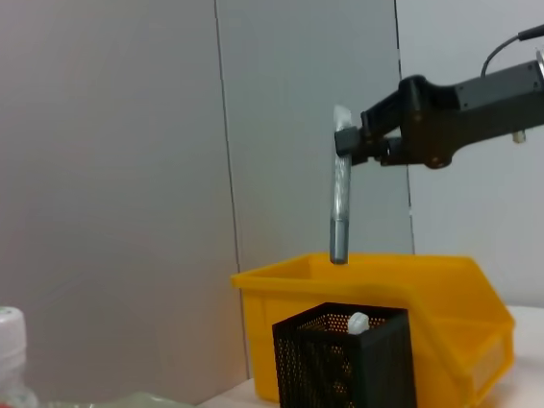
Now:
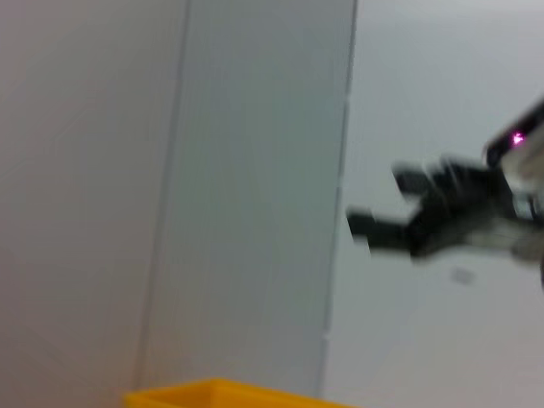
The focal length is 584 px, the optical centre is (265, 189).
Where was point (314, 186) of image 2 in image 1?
[376, 54]
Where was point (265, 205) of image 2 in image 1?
[329, 83]
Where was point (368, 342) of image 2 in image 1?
[455, 199]
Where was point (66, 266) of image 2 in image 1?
[153, 170]
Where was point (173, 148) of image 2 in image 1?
[227, 40]
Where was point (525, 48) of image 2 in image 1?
out of view
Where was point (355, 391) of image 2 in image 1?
[448, 247]
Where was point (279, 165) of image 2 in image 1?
[336, 39]
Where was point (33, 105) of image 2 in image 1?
[86, 22]
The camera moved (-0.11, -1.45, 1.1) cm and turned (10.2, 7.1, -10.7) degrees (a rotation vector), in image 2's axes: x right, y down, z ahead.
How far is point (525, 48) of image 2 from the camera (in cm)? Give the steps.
In image 1: out of view, so can't triangulate
Depth by eye ≈ 85.7 cm
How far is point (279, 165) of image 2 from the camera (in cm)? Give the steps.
In image 1: (336, 39)
Lens distortion: small
With the camera's turn undone = (336, 39) rotated by (-10.2, -7.1, 10.7) degrees = (279, 155)
Parallax in y = 155 - 165 = -10 px
Pixels from centre = 155 - 189 = -34 px
Depth = (focal length · move down - pixels from centre · move ahead) / parallax = (584 · (-1.45) - (-34) · 1.1) / (-10) = (-846.8 - (-37.4)) / (-10) = -809.4 / (-10) = 80.9 cm
